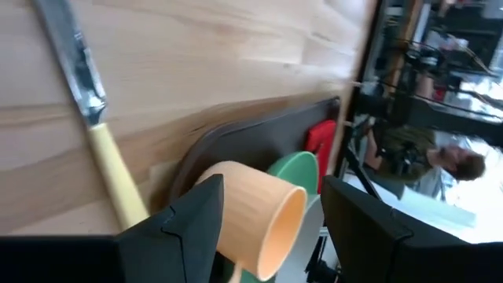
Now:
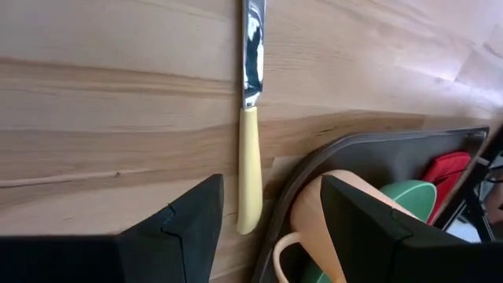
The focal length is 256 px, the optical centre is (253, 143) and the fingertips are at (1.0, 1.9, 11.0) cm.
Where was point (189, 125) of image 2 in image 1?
[24, 160]
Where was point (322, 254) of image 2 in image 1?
[226, 246]
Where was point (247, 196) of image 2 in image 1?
[127, 218]
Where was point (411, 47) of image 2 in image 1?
[252, 41]
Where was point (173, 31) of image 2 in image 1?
out of view
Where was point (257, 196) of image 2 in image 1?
[139, 213]
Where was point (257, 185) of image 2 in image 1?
[136, 203]
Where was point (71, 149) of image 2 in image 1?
out of view
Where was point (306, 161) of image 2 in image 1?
[182, 163]
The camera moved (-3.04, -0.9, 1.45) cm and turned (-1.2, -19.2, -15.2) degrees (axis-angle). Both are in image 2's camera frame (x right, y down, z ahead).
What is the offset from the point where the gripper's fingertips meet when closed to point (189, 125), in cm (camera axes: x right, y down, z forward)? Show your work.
Match in image 1: (24, 160)
Lens distortion: small
Corrected for the turn = (24, 160) rotated by (1.2, 19.2, 15.2) degrees = (149, 113)
Parallax in x = 149 - 189 = -40 px
Pixels from centre = 149 - 253 = -104 px
Depth = (focal length · move right - pixels from centre · move ahead) / parallax = (256 · (-3.04) - (-104) · 1.45) / (-40) = (-778.24 - (-150.8)) / (-40) = -627.44 / (-40) = 15.7 cm
Right of the camera = (x - centre x) · depth / focal length = (189 - 253) · 15.7 / 256 = -3.9 cm
Down from the camera = (y - centre y) · depth / focal length = (125 - 143) · 15.7 / 256 = -1.1 cm
Offset = (right, down, depth) - fingertips = (-3.9, -1.1, 15.7) - (1.0, 1.9, 11.0) = (-4.9, -3.0, 4.7) cm
Between the fingers? no
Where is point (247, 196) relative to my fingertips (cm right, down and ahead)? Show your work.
Match in image 1: (127, 218)
Lens distortion: small
Corrected for the turn = (127, 218) rotated by (1.2, 19.2, 15.2) degrees = (209, 184)
Parallax in x = 209 - 247 = -38 px
Pixels from centre = 209 - 253 = -44 px
Depth = (focal length · move right - pixels from centre · move ahead) / parallax = (256 · (-3.04) - (-44) · 1.45) / (-38) = (-778.24 - (-63.8)) / (-38) = -714.44 / (-38) = 18.8 cm
Right of the camera = (x - centre x) · depth / focal length = (247 - 253) · 18.8 / 256 = -0.4 cm
Down from the camera = (y - centre y) · depth / focal length = (196 - 143) · 18.8 / 256 = 3.9 cm
Offset = (right, down, depth) - fingertips = (-0.4, 3.9, 18.8) - (1.0, 1.9, 11.0) = (-1.4, 2.0, 7.8) cm
Between the fingers? no
